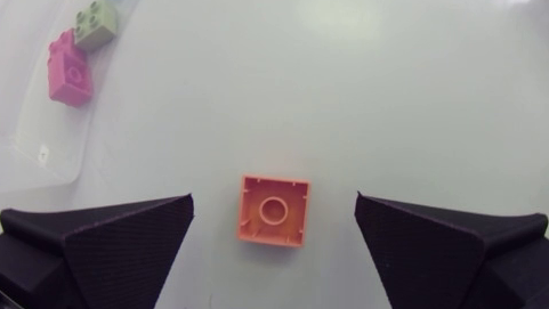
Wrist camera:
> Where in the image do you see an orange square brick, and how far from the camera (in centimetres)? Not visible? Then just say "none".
(274, 210), 12.2 cm
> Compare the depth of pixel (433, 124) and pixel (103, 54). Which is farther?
pixel (103, 54)
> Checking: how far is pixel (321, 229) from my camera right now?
13.5 cm
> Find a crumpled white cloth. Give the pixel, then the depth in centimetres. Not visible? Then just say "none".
none
